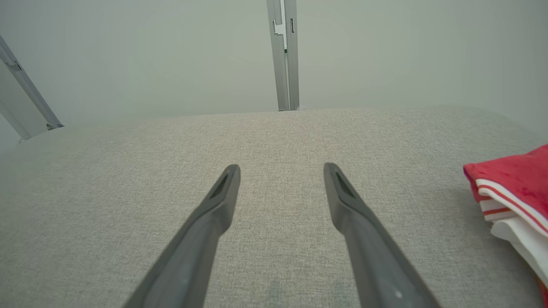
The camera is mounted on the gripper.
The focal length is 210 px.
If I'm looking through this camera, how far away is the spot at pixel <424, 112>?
373mm.
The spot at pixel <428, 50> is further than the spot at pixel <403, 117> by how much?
217mm.
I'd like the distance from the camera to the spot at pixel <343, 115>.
382mm.
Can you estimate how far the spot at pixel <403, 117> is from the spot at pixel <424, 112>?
52mm.
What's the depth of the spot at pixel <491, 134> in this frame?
298mm.
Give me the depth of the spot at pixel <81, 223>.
227mm.
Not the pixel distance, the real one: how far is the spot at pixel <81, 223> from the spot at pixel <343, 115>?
402mm.
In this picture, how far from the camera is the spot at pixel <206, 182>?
255mm.
